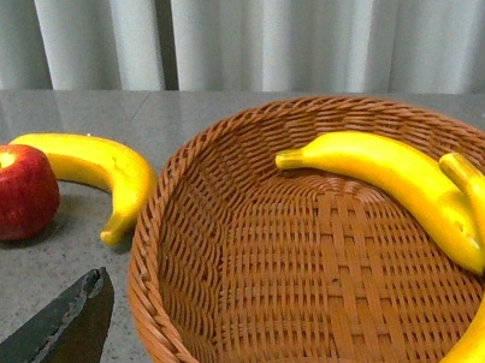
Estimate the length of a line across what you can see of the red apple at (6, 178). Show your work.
Actual size ≈ 7.0 cm
Opposite edges: (6, 146), (6, 239)
Size in pixels = 239 − 146 = 93 px
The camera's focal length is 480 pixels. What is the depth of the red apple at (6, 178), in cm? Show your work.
Depth = focal length × actual size / size in pixels = 480 × 7.0 / 93 = 36.1 cm
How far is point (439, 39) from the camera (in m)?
0.621
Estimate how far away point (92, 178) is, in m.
0.412
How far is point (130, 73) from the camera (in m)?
0.653
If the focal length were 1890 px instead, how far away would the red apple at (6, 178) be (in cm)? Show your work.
Depth = focal length × actual size / size in pixels = 1890 × 7.0 / 93 = 142.3 cm
